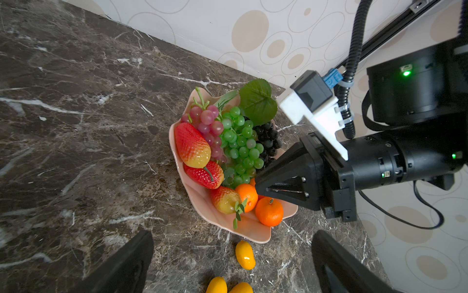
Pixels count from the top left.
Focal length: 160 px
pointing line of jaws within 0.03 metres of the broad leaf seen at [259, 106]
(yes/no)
No.
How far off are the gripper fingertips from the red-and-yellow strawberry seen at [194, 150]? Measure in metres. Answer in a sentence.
Right now, the red-and-yellow strawberry seen at [194, 150] is 0.123 metres from the gripper tips.
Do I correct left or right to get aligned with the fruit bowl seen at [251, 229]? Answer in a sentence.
In this image, the fruit bowl seen at [251, 229] sits on the gripper's right.
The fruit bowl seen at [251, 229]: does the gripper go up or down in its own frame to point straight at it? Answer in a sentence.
For pointing at the fruit bowl seen at [251, 229], the required vertical shift in the gripper frame is down.
